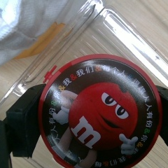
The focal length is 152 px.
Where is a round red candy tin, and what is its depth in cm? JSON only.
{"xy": [99, 112], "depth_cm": 6.8}
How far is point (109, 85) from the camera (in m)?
0.07
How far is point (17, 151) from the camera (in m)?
0.07
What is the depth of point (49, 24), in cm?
9.3
